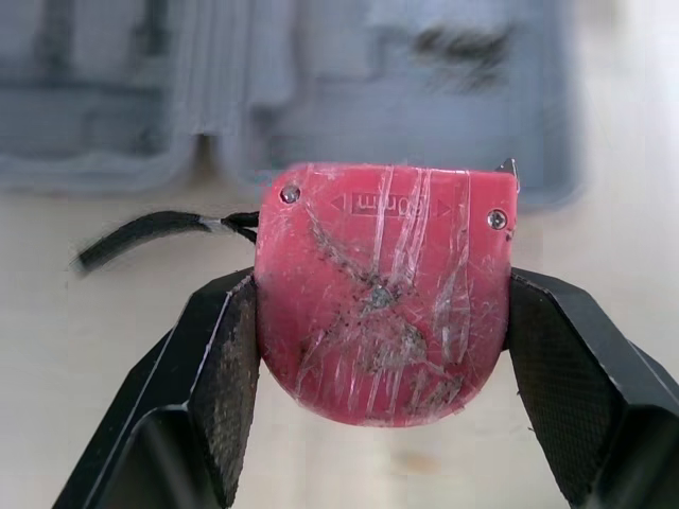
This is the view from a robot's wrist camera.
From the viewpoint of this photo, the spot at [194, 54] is 0.125 metres away.
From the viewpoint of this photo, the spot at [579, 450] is 0.064 metres away.
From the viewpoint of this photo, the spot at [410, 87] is 0.144 metres away.
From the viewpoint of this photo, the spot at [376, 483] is 0.125 metres away.
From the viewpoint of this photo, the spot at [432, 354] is 0.086 metres away.
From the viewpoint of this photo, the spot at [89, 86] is 0.128 metres away.
